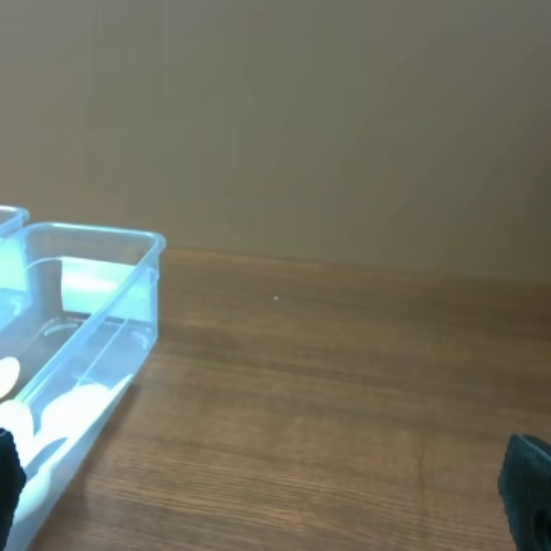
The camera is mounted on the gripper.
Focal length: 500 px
- remaining stroke from the gripper tips to the container @ (61,282): 13.8 inches
- the container @ (61,282) L/R of the fingertips: left
